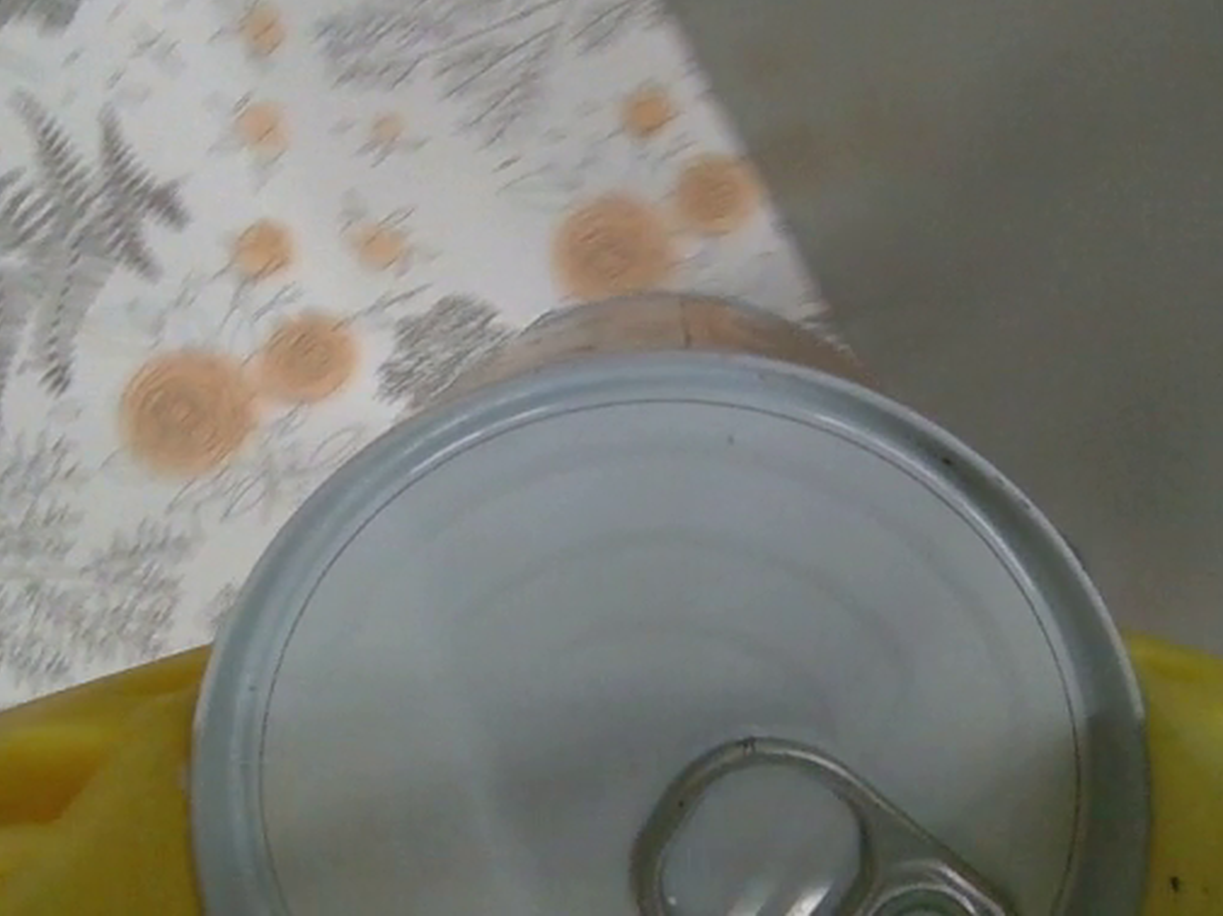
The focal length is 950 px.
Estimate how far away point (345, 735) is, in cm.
7.0
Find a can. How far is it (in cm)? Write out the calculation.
Position in the image: (664, 623)
Edges: (236, 605), (1103, 605)
Size in pixels = 1103 - 236 = 867 px
True size ~ 6.5 cm
Distance from the camera = focal length * true size / size in pixels = 950 * 6.5 / 867 = 7.1 cm
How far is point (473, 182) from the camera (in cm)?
32.3
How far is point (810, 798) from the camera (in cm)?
7.0
